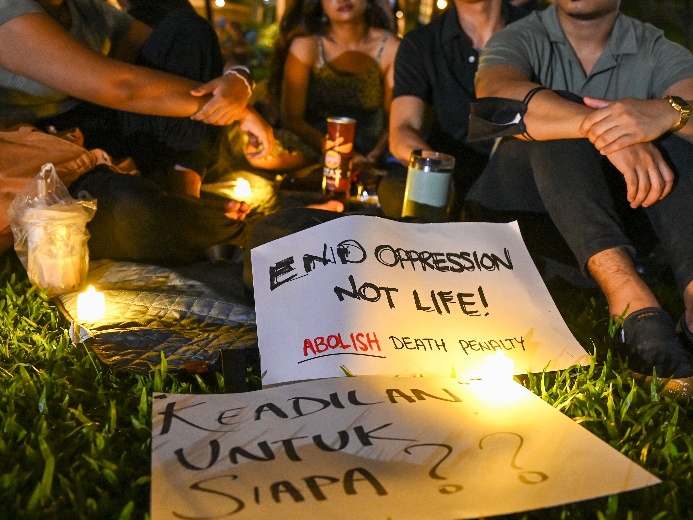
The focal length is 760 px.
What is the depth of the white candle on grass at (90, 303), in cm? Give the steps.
Opposite edges: (90, 285), (90, 321)
Physical size ≈ 11.4 cm
Size in the image = 321 - 285 = 36 px
Depth = focal length · physical size / size in the image = 760 · 11.4 / 36 = 240.7 cm
